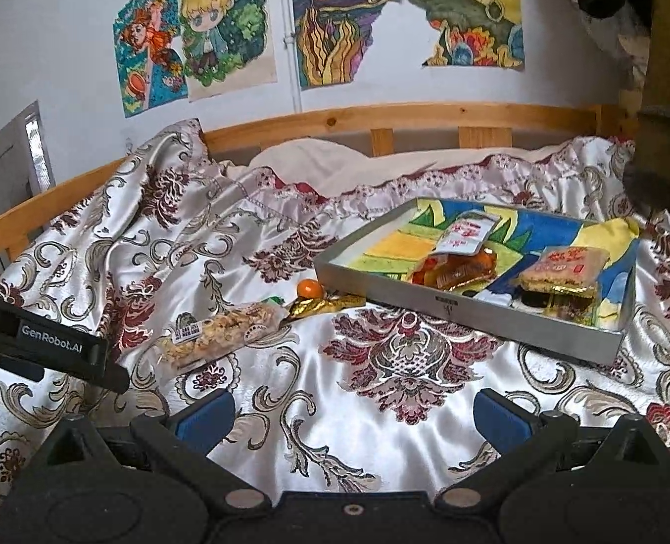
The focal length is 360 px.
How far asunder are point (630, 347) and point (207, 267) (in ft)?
1.69

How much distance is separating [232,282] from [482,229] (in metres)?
0.33

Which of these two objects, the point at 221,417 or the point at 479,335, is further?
the point at 479,335

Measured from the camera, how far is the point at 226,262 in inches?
21.44

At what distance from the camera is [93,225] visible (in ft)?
1.57

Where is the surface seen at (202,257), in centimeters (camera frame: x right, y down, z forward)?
(-18.9, -2.2, 50.5)

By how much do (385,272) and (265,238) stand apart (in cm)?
28.1

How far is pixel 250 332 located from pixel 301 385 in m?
0.09

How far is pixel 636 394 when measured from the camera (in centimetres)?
21.0

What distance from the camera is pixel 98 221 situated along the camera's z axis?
0.49 metres

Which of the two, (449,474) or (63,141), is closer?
(449,474)

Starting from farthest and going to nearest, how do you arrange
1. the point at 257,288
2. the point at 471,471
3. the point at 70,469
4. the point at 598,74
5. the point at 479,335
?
1. the point at 598,74
2. the point at 257,288
3. the point at 479,335
4. the point at 471,471
5. the point at 70,469

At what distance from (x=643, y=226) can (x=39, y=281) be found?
818 millimetres

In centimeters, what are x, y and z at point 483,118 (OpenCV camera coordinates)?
(31.0, -33.4, 70.0)

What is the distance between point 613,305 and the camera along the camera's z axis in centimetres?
28.9

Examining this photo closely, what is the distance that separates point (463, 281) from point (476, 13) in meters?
0.68

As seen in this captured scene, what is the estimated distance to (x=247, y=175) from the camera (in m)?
0.70

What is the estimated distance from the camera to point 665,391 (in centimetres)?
19.6

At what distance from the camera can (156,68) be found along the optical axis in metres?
0.84

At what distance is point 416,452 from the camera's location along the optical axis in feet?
0.76

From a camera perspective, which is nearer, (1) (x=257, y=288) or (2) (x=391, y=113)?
(1) (x=257, y=288)

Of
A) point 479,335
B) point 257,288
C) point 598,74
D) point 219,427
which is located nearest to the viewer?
point 219,427

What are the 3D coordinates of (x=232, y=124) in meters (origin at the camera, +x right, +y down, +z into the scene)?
(-0.268, -0.386, 0.885)
